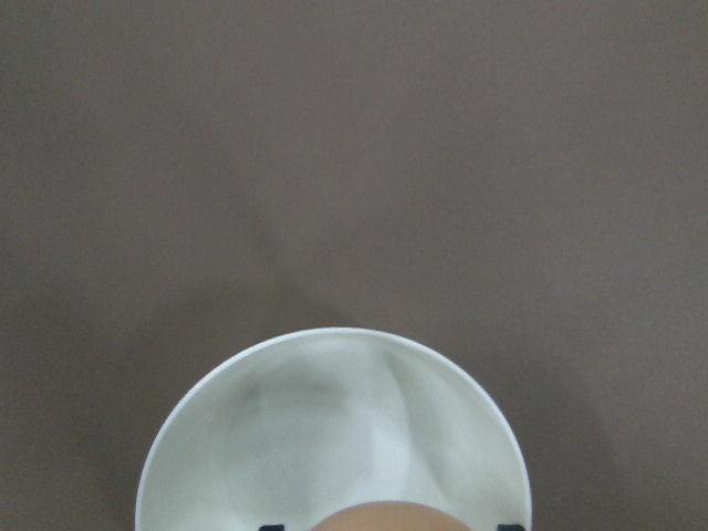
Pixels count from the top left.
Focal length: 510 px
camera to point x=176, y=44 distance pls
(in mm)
197 millimeters
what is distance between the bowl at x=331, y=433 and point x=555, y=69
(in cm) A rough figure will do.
17 centimeters
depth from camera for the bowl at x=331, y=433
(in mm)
206 millimeters
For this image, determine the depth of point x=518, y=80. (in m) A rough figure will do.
0.21 meters
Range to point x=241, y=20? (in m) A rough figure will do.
0.20 meters
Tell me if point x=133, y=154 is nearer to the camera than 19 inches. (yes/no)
yes
